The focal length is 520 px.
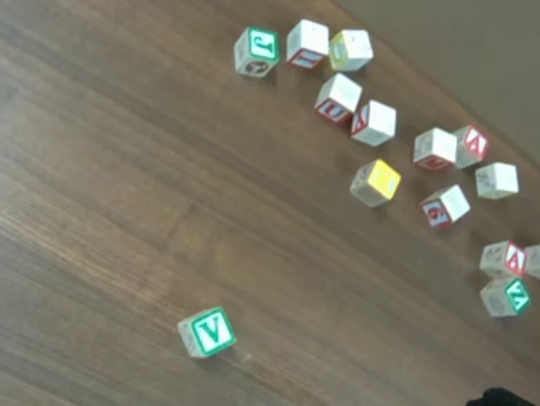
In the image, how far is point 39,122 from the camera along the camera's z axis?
0.400 metres

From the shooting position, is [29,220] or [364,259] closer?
[29,220]

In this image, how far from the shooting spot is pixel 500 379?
0.546 meters

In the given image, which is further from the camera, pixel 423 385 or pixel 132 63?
pixel 423 385

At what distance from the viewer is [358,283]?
496mm

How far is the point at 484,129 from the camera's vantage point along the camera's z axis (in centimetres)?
63.9

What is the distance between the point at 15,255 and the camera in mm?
365

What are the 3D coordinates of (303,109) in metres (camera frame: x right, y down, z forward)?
(0.031, -0.091, 0.523)

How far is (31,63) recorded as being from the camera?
0.410 m

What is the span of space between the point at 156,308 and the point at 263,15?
31.2cm

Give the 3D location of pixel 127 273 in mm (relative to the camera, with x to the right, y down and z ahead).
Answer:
(-113, 55, 399)

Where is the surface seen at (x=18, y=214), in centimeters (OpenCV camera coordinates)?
(-18.8, 0.8, 37.4)

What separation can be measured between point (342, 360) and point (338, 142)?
21.2 cm

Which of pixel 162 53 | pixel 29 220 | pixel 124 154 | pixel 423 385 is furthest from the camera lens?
pixel 423 385

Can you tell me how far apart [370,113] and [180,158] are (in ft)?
0.639

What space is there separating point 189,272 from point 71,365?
11.7cm

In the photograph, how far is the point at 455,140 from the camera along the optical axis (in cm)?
56.5

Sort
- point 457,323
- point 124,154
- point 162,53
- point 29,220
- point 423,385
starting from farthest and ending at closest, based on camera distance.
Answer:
point 457,323, point 423,385, point 162,53, point 124,154, point 29,220

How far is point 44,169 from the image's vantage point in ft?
1.284

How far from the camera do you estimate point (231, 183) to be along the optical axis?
46.4cm

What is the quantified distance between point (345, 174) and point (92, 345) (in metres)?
0.289

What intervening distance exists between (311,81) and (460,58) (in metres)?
0.168

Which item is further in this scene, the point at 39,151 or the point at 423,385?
the point at 423,385
